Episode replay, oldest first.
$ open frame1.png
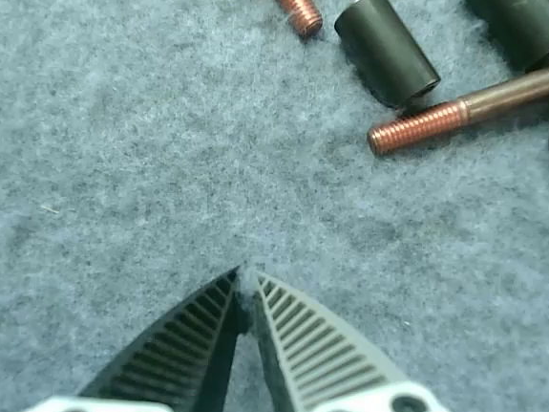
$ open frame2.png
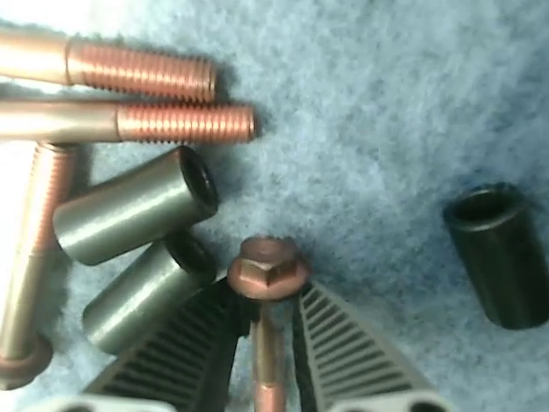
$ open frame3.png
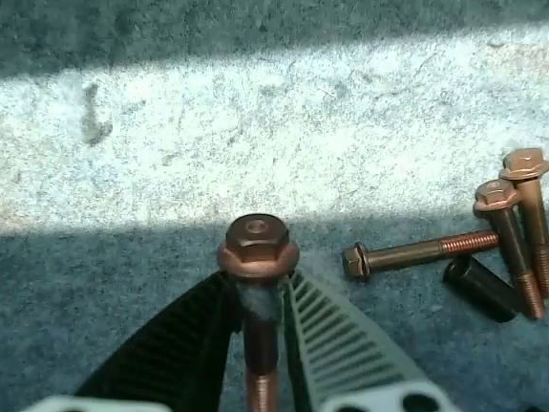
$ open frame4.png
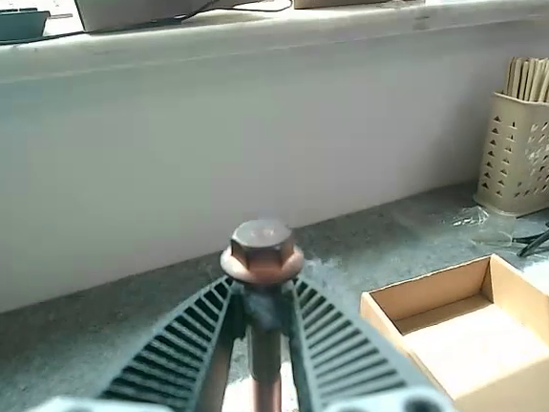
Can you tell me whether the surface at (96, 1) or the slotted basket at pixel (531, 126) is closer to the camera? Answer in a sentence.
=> It's the surface at (96, 1).
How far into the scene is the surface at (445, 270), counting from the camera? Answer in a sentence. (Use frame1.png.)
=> The depth is 5.3 in.
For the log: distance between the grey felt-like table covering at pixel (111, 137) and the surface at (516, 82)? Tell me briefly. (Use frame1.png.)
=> 5.0 in or so.
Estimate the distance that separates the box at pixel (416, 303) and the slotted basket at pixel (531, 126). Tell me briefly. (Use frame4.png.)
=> Close to 10.6 in.
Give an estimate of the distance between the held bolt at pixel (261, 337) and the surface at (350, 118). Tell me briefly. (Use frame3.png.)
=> ~4.6 in
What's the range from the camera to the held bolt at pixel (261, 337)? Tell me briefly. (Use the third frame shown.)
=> About 4.7 in from the camera.
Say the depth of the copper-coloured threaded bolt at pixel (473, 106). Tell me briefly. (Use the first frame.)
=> Maybe 5.1 in.
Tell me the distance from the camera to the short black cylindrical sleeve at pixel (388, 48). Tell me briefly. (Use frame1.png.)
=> 5.0 in.
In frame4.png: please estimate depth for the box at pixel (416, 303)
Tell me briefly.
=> Looks like 16.7 in.
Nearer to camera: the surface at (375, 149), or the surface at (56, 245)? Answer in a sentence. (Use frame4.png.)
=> The surface at (56, 245) is in front.
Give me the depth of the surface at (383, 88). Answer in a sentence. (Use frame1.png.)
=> Its depth is about 5.2 in.
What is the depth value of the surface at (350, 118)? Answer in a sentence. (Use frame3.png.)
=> The depth is 7.9 in.
